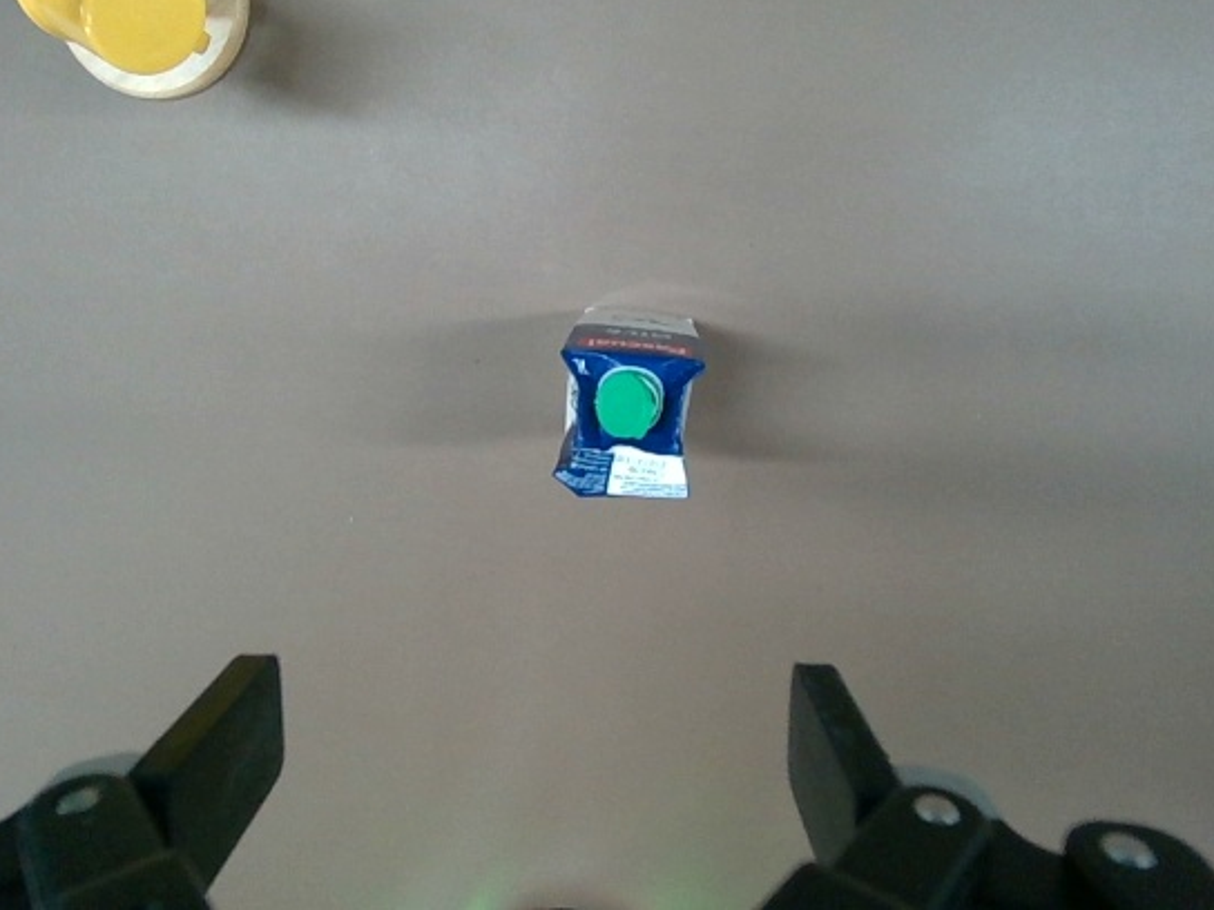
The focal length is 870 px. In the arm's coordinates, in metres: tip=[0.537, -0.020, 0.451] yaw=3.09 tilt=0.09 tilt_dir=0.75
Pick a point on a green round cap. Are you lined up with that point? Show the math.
Green round cap: pixel (632, 391)
Going straight down, the gripper lands at: (603, 434)
Gap right in the picture ≈ 0.014 m
Gap up in the picture ≈ 0.021 m
Picture right, in the arm's axes = (cos(yaw), sin(yaw)) = (cos(3.09), sin(3.09)) = (-0.999, 0.052)
Picture up, in the arm's axes = (-sin(yaw), cos(yaw)) = (-0.052, -0.999)
Move = gap right * picture right + gap up * picture up = 0.014 * (-0.999, 0.052) + 0.021 * (-0.052, -0.999) = (-0.015, -0.020) m
Target = tip + move = (0.537, -0.020) + (-0.015, -0.020) = (0.522, -0.040) m
Distance to move = sqrt((-0.015)^2 + (-0.020)^2) = 0.025 m
Lined up (within 0.02 m)? 0.025 >= 0.02, so no
